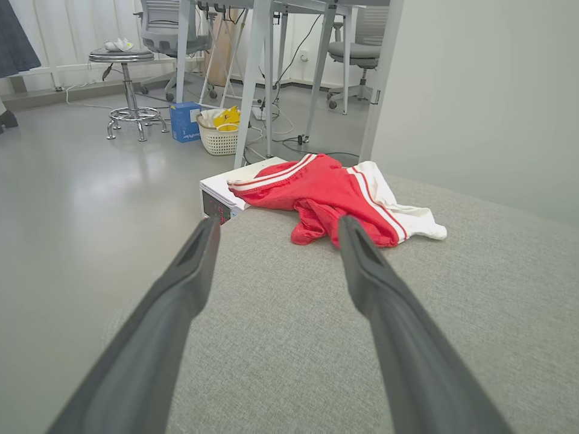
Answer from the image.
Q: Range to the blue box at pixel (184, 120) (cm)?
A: About 156.4 cm
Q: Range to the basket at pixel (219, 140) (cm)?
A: About 145.0 cm
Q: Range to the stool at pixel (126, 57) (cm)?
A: About 137.3 cm
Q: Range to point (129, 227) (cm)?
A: About 101.5 cm
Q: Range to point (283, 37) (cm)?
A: About 232.0 cm
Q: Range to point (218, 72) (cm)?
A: About 260.5 cm
